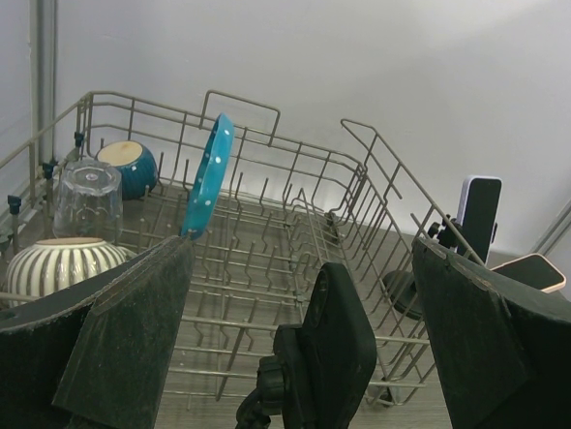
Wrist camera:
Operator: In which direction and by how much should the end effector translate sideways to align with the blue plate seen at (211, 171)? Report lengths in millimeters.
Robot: 118 mm to the left
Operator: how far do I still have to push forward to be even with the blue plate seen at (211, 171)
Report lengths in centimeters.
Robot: 24.8 cm
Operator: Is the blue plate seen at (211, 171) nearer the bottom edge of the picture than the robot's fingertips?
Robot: no
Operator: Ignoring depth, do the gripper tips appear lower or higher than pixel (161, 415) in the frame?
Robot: higher
